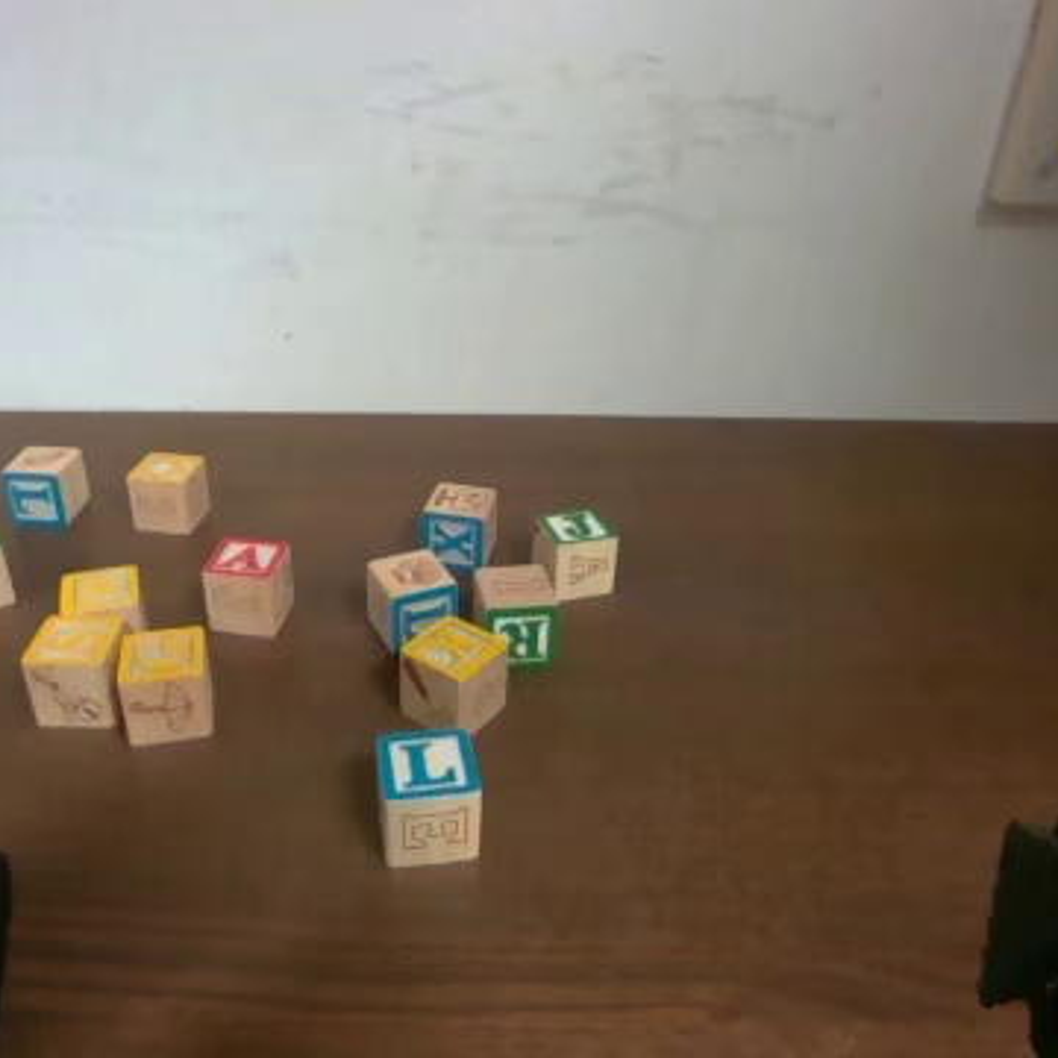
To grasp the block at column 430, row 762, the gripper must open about 1.2in.
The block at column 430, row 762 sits 12.0in from the camera.
